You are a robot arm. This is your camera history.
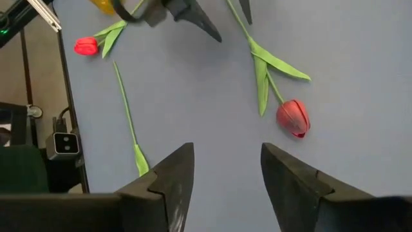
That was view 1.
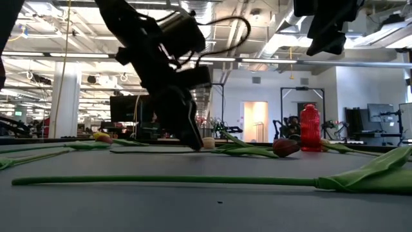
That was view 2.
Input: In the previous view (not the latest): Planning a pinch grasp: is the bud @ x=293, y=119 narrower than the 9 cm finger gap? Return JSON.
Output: {"value": true}
